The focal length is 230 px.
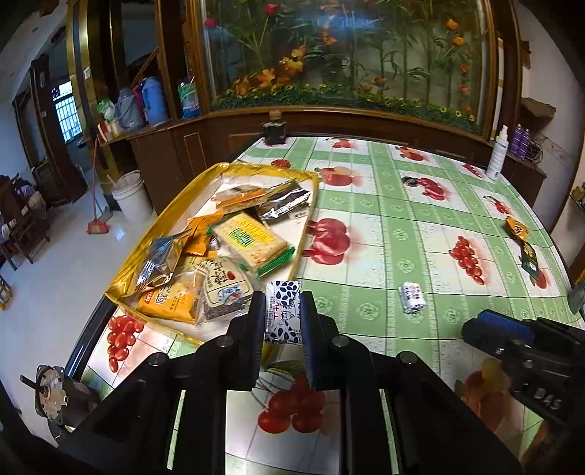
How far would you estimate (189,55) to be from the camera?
103.6cm

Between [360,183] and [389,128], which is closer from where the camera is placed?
[360,183]

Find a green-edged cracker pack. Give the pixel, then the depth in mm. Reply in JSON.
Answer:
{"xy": [251, 241], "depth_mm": 237}

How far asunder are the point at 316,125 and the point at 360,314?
3.895 ft

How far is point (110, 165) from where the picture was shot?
1.512 m

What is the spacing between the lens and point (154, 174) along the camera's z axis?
1414mm

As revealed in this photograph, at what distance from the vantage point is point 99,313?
205mm

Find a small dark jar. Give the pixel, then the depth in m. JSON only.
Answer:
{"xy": [274, 130], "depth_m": 0.551}

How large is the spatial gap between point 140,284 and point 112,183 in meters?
1.992

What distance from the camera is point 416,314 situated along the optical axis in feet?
0.645

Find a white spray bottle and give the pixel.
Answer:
(498,154)

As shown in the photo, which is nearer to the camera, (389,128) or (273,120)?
(273,120)

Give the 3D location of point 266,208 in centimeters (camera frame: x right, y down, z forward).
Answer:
(-2.0, -4.1, 29.9)

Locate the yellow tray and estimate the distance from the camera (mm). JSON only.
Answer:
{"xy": [306, 223], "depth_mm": 257}

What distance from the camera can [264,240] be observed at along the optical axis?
0.777 ft

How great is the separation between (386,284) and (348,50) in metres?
1.285

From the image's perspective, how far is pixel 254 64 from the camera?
101.7 cm

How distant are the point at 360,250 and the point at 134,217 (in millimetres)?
1909

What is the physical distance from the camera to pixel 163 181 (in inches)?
56.76

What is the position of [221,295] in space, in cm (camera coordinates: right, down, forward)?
(-5.1, 4.8, 18.4)

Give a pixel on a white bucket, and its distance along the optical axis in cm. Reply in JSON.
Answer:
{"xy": [132, 197], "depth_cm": 150.7}

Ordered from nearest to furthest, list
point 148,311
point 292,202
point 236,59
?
point 148,311 → point 292,202 → point 236,59
